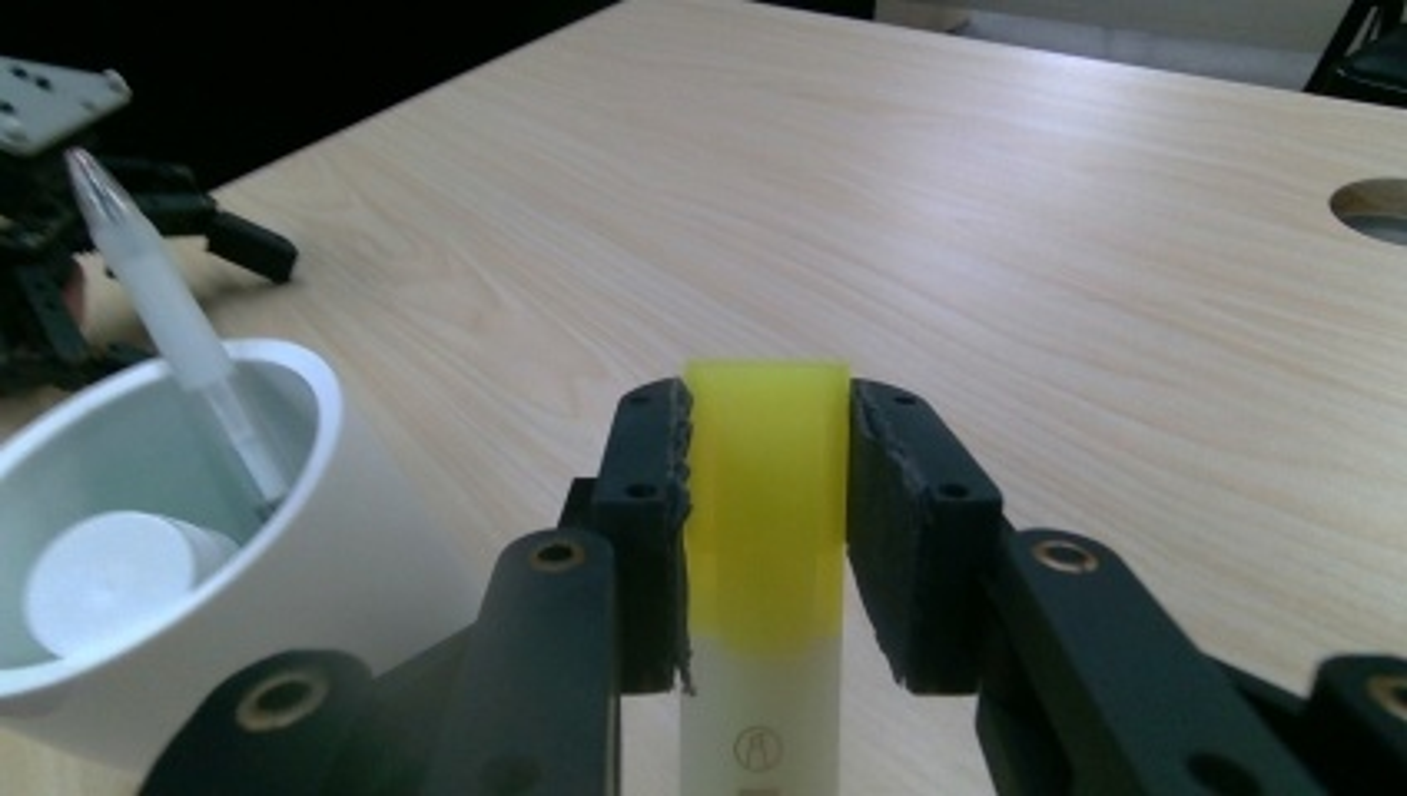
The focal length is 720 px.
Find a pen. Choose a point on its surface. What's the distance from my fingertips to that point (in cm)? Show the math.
Where the fingertips would meet: at (759, 439), depth ≈ 11.2 cm
Pen: at (124, 237), depth ≈ 15.2 cm
Forward = object depth − fingertip depth = 15.2 − 11.2 = 4.0 cm
Right of the fingertips ≈ -13.2 cm
Down from the fingertips ≈ -4.1 cm
Straight-line distance = √(forward² + right² + down²) = √(4.0² + (-13.2)² + (-4.1)²) = 14.4 cm
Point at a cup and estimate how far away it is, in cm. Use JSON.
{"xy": [343, 578], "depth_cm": 14.4}
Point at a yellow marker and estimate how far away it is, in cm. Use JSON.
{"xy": [768, 449], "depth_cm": 9.6}
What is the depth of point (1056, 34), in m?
1.73
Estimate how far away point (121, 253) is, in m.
0.15
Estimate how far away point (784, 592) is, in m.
0.10
